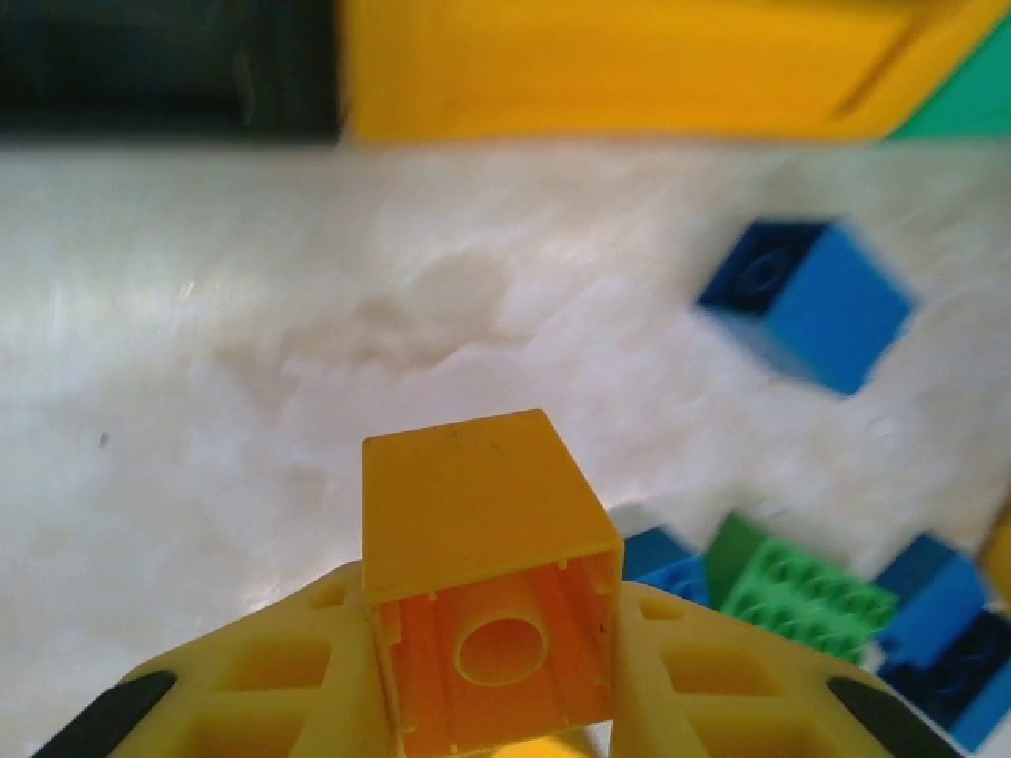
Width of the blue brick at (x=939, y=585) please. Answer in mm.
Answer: 42 millimetres
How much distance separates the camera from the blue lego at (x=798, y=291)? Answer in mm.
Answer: 153 millimetres
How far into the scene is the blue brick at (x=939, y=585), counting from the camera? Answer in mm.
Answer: 218 millimetres
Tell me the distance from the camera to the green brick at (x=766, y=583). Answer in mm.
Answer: 189 millimetres
